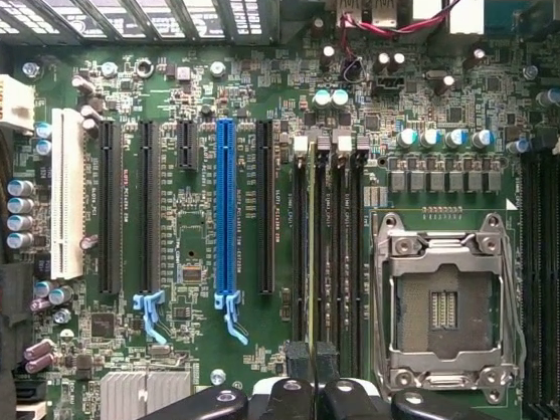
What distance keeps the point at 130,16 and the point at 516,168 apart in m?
0.216

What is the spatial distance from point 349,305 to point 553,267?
0.114 meters

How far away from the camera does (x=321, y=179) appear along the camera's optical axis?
212mm

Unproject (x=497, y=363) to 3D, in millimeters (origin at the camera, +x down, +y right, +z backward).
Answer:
(83, 117, -209)

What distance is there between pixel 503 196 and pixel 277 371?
6.15 inches

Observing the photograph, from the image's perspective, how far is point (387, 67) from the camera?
0.211 meters

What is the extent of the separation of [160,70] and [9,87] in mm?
73

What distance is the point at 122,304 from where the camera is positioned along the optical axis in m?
0.216

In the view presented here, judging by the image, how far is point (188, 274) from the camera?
215 millimetres

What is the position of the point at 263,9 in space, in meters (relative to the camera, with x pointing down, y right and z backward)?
(-0.091, -0.007, -0.178)

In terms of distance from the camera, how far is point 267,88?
21.6 centimetres

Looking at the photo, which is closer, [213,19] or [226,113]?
[213,19]

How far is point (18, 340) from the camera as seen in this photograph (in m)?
0.203

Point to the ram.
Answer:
(312, 251)

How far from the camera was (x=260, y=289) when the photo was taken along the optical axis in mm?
208

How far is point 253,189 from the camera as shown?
8.48 inches
